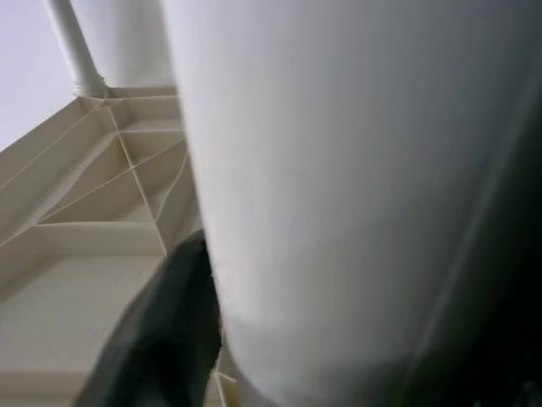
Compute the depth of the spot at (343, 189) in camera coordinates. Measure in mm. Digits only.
46
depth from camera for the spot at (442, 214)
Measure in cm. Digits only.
4.8
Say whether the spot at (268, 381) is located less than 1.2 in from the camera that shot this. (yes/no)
no
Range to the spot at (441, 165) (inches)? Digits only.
1.7
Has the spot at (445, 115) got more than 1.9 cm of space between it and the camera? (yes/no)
yes
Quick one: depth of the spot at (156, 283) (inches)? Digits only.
2.7
